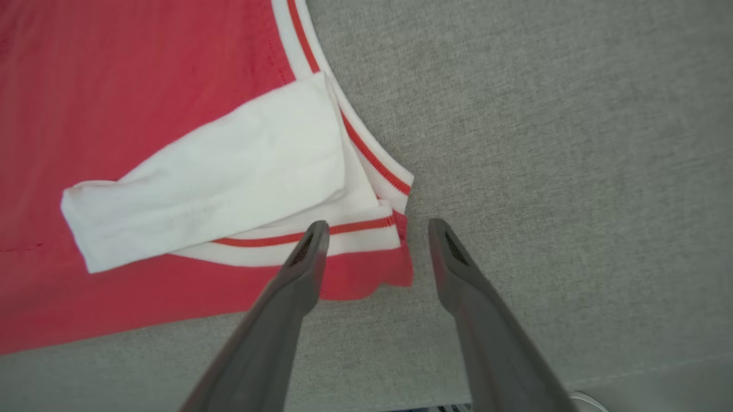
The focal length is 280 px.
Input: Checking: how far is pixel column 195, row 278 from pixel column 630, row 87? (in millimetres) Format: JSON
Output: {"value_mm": 199}
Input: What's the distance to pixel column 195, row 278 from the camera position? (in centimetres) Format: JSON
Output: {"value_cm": 13.4}
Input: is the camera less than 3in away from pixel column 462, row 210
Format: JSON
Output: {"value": false}
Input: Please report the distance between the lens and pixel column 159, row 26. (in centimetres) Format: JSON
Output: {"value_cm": 13.0}
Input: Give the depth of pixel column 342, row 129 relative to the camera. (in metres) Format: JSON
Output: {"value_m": 0.109}
